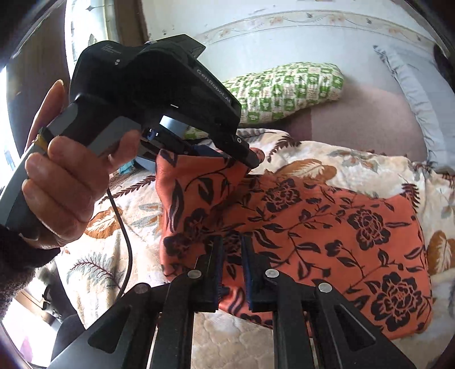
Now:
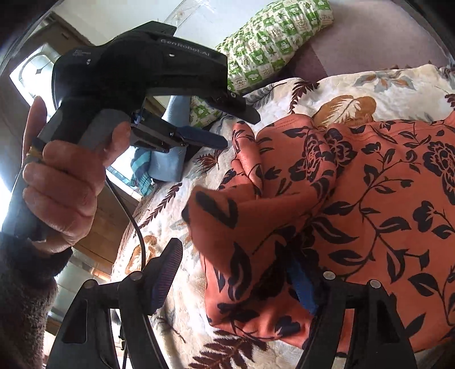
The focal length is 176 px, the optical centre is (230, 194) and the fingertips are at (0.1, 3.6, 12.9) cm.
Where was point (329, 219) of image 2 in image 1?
[265, 231]
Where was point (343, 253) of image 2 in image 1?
[268, 254]
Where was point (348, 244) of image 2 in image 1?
[273, 249]
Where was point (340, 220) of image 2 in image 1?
[272, 234]
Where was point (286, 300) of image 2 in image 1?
[224, 271]
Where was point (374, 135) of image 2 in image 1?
[319, 193]
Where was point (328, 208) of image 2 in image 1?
[266, 225]
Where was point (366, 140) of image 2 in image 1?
[312, 195]
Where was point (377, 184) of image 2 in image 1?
[306, 222]
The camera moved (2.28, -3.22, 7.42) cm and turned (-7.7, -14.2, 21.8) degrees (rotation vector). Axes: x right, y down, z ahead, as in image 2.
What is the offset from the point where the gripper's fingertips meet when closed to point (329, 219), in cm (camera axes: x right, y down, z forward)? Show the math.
In image 1: (265, 231)
Lens distortion: significant, but it mostly cancels in the depth
Without the rotation = (265, 231) rotated by (7.7, 14.2, -21.8) degrees = (320, 184)
Disparity in y = 184 - 219 = -35 px
Pixels from centre = 184 - 194 = -10 px
Depth = (focal length * move down - pixels from centre * move ahead) / disparity = (176 * (-3.22) - (-10) * 7.42) / (-35) = (-566.72 - (-74.2)) / (-35) = -492.52 / (-35) = 14.1 cm
Right of the camera ~ 9.0 cm
Down from the camera ~ 2.3 cm
Offset = (right, down, depth) - fingertips = (9.0, 2.3, 14.1) - (0.1, 3.6, 12.9) = (8.9, -1.3, 1.2) cm
Between the fingers? no
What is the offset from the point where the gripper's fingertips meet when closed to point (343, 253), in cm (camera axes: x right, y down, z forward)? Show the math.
In image 1: (268, 254)
Lens distortion: too large to triangulate
Depth by eye ~ 11.3 cm
Right of the camera ~ 8.9 cm
Down from the camera ~ 4.8 cm
Offset = (right, down, depth) - fingertips = (8.9, 4.8, 11.3) - (0.1, 3.6, 12.9) = (8.8, 1.2, -1.6) cm
Between the fingers? no
